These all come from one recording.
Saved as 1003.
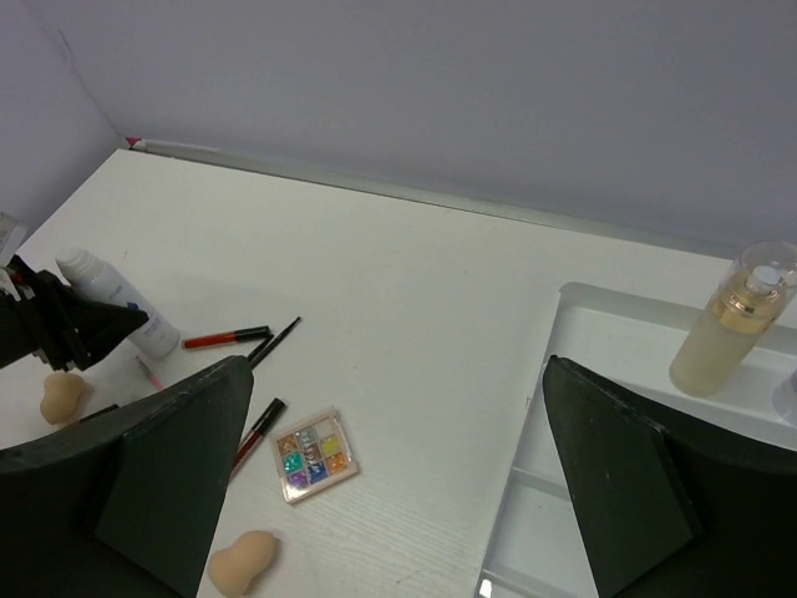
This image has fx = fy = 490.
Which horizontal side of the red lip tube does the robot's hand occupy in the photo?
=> right
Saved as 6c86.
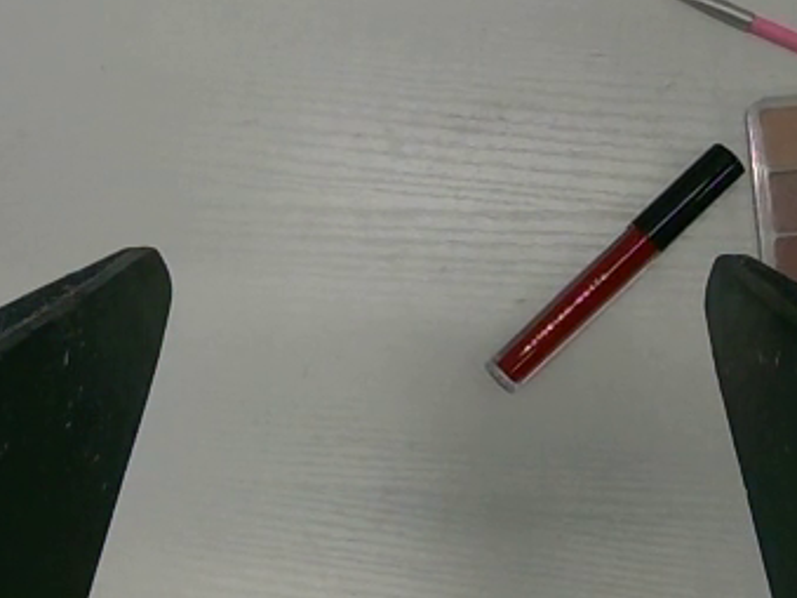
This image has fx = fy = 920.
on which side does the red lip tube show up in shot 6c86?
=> right
